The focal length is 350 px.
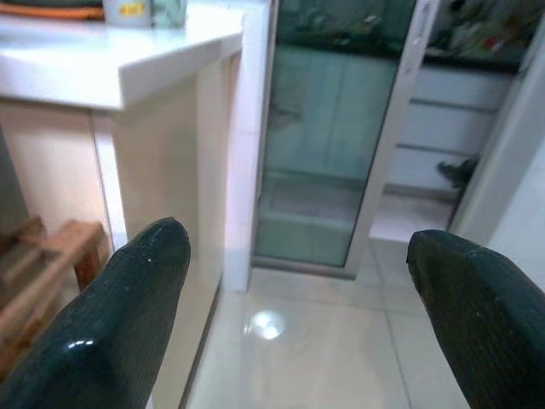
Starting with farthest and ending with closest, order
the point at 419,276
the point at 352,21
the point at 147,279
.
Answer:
1. the point at 352,21
2. the point at 419,276
3. the point at 147,279

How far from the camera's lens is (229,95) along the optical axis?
0.823m

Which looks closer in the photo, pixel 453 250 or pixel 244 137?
pixel 453 250

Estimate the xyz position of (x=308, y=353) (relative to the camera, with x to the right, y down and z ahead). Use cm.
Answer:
(9.7, 41.4, 98.8)

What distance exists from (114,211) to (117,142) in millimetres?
80

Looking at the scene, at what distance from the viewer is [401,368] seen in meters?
0.967

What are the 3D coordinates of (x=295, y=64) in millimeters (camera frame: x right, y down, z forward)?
(57, -394, 956)

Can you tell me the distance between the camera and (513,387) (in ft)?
0.204

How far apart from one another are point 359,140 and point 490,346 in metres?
1.024

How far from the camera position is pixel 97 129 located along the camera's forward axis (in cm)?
34.3

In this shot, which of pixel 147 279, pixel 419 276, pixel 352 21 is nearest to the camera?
pixel 147 279

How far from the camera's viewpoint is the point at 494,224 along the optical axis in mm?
966

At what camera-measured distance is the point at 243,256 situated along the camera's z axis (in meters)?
1.095

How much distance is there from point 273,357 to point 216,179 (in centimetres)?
52.1

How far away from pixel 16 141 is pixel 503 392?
16.57 inches

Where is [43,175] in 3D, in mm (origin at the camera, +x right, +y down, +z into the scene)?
(-243, -33, 363)

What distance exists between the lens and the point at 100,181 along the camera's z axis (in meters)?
0.370

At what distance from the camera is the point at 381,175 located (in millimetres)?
1069

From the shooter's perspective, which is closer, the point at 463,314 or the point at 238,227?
the point at 463,314

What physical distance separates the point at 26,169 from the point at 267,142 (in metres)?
0.770

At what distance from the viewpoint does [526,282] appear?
0.220 feet

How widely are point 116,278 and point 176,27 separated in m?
0.762

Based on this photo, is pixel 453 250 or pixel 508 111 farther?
pixel 508 111
